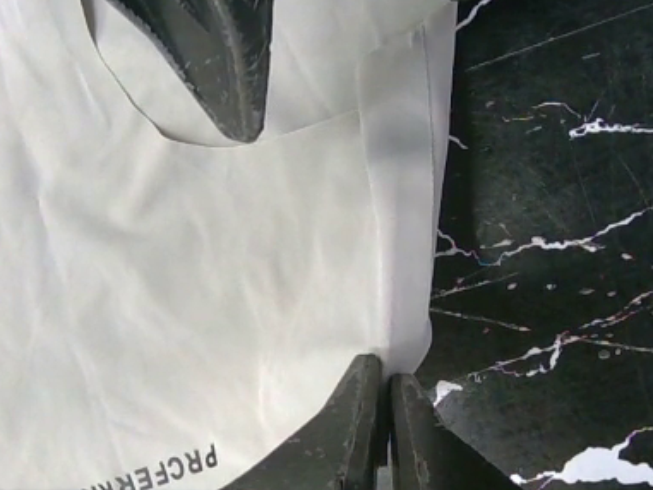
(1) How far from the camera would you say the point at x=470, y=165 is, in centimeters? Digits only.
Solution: 20.2
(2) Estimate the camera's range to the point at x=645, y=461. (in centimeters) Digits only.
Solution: 18.6
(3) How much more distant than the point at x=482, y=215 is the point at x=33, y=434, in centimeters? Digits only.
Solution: 5.0
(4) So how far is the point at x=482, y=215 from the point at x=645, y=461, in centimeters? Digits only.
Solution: 8.8
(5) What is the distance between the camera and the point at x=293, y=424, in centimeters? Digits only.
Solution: 21.9
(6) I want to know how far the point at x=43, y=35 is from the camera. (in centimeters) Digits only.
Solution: 24.5
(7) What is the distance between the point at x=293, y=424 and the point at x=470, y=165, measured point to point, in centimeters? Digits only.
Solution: 10.1
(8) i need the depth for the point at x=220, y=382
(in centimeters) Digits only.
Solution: 22.8
